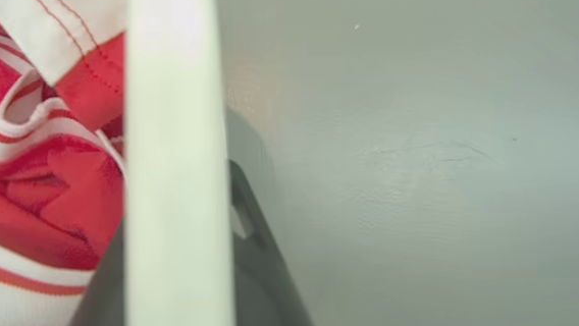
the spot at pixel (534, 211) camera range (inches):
11.0
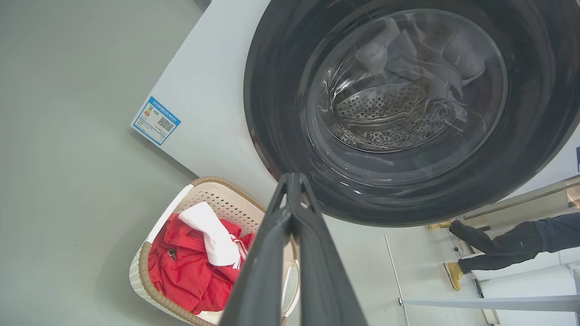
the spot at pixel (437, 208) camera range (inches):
17.5
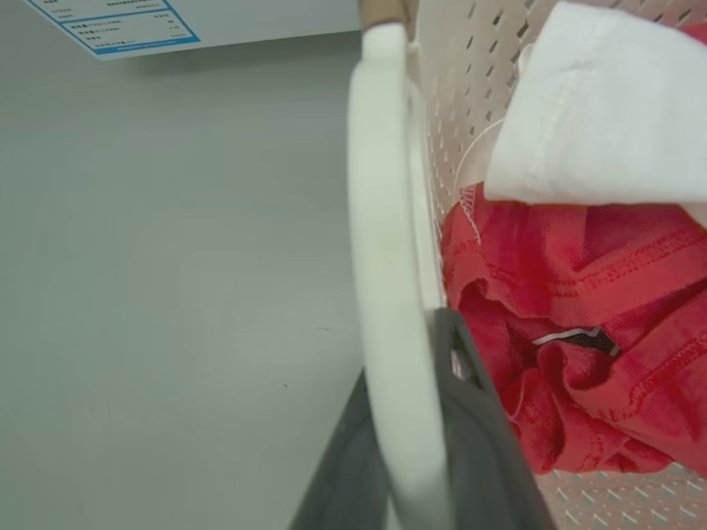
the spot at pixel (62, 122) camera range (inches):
13.1
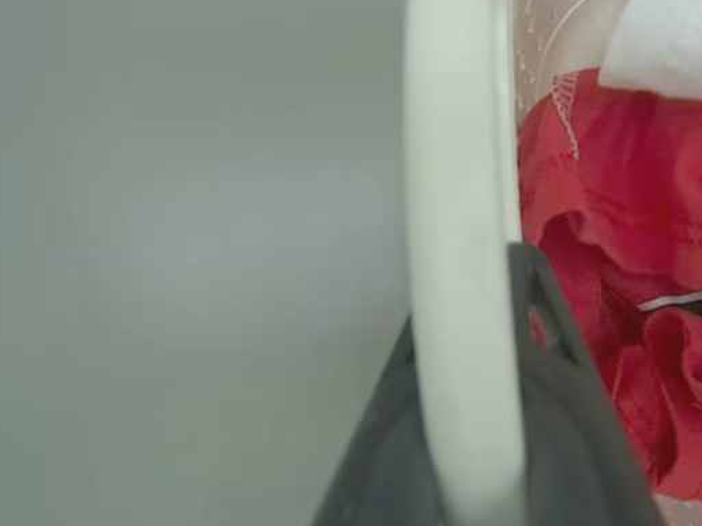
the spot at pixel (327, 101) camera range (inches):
11.2
